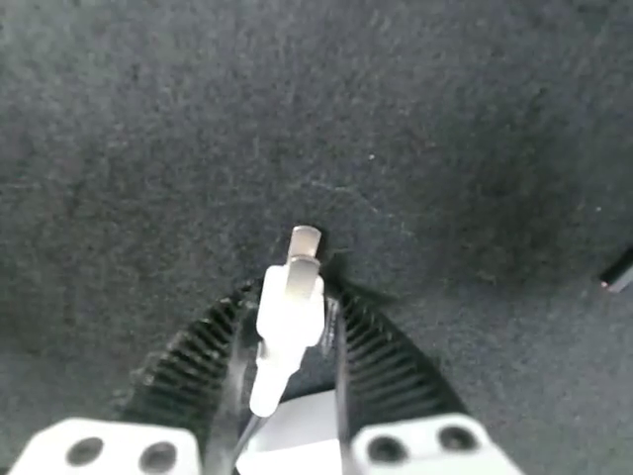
1. I need to know: is point (350, 316) over 70 millimeters from the camera?
Options: Yes | No
Yes
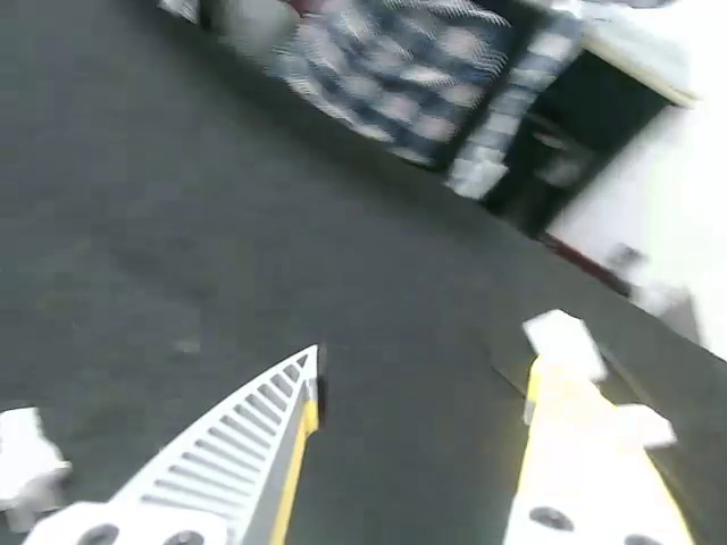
2. I need to know: is point (717, 283) over 500 millimeters from the camera?
Options: Yes | No
Yes
